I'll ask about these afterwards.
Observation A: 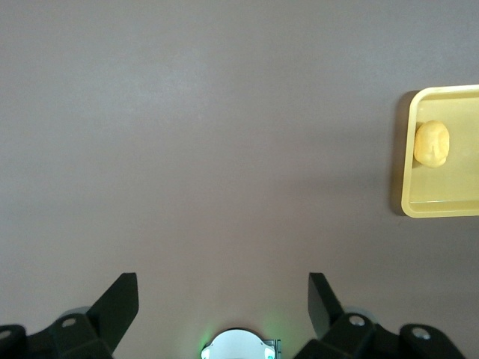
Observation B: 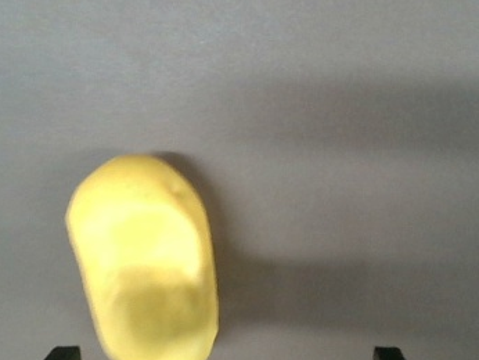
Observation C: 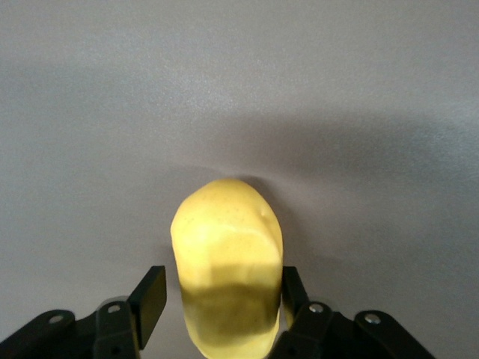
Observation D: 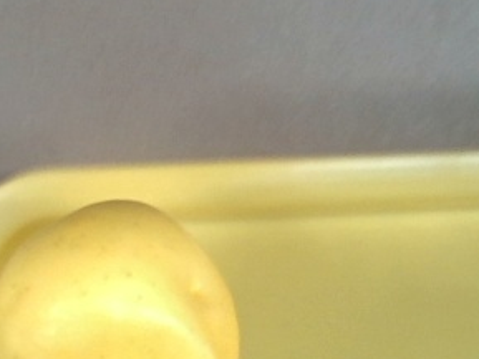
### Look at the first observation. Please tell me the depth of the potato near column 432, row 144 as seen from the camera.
21.7in

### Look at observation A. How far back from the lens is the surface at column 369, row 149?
23.6in

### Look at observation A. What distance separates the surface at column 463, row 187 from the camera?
24.0in

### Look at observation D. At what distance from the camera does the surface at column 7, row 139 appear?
8.8in

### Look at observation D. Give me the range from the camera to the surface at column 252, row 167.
8.4in

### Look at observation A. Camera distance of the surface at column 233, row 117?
23.5in

